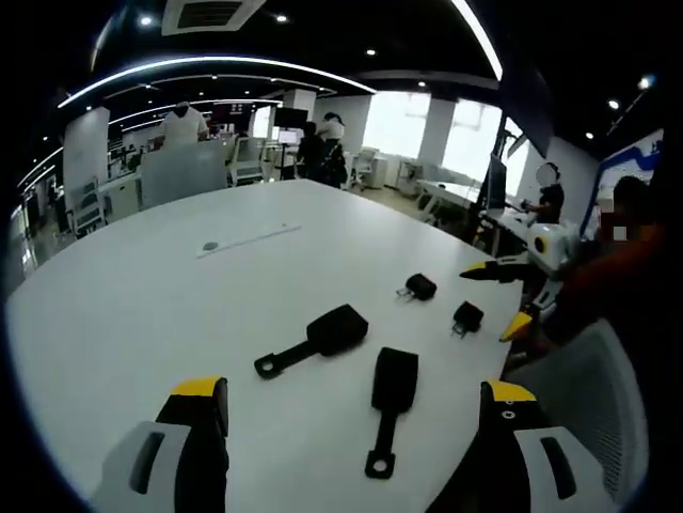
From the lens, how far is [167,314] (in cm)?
26.8

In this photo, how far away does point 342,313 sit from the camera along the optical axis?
1.000 feet

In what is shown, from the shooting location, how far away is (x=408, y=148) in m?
4.284

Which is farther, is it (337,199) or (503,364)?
(337,199)

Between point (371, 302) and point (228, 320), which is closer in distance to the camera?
point (228, 320)

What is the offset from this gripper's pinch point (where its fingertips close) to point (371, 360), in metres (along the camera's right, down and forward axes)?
(0.022, 0.058, 0.166)

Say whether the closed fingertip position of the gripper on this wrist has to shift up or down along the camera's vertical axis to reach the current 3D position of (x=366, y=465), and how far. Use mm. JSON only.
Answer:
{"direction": "down", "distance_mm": 133}

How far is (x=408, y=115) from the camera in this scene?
13.084ft

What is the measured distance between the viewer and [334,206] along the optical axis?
771mm

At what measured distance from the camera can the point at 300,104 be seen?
468.0 centimetres

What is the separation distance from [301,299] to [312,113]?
631.3cm

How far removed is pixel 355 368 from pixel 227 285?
0.257 m

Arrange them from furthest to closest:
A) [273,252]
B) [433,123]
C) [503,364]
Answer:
[433,123]
[273,252]
[503,364]

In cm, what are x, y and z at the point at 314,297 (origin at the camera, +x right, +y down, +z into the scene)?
(-6.3, 4.2, 36.9)

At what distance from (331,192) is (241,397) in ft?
2.892

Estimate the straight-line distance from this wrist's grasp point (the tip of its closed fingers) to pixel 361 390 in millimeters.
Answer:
152

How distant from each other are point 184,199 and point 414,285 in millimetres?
926

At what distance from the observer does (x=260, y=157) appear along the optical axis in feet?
7.569

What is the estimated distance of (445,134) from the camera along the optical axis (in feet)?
11.934

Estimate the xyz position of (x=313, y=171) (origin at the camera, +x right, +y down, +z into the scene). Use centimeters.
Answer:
(-46.0, -118.3, 245.0)

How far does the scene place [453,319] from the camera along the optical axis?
372 mm

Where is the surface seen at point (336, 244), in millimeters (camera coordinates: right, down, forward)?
(-37, -67, 539)

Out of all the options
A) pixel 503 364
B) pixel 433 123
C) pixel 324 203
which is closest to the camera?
pixel 503 364

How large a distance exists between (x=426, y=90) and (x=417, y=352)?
17.455ft

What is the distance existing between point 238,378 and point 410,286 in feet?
1.062

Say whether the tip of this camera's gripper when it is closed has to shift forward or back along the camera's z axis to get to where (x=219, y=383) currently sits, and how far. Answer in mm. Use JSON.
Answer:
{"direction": "back", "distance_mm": 30}
